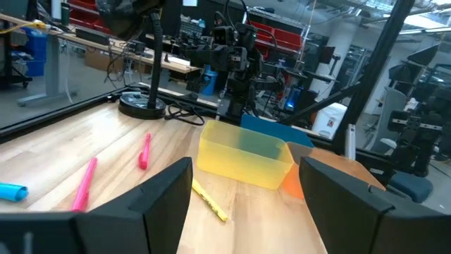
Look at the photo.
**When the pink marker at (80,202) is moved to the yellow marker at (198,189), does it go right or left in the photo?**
right

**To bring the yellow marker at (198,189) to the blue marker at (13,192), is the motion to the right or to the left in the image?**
left

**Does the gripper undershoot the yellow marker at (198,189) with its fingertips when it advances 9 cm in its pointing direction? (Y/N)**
Y

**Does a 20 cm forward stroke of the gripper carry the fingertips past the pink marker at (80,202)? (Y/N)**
Y

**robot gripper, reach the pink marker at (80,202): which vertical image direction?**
down

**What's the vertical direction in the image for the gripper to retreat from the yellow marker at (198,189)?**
up

